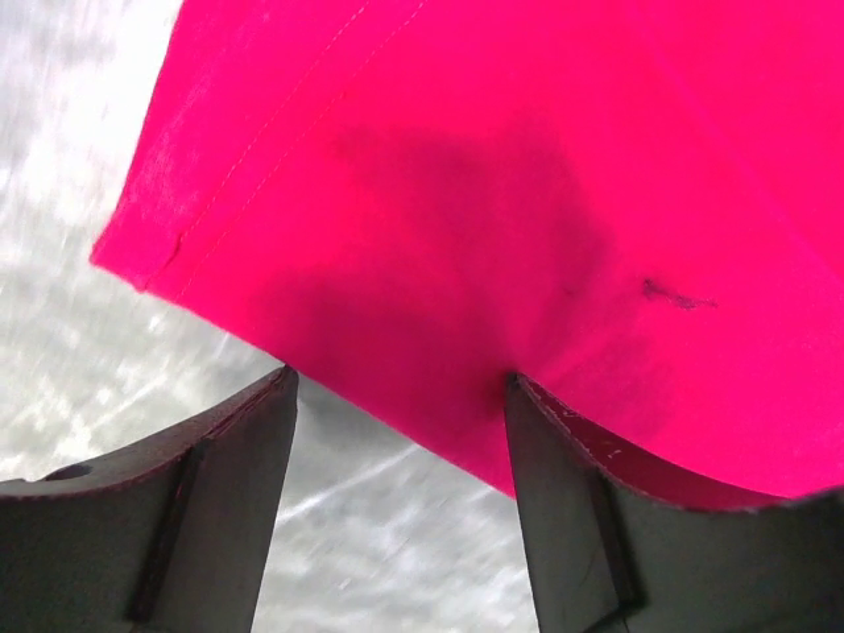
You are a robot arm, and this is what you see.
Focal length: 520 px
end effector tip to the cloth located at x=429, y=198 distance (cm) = 5
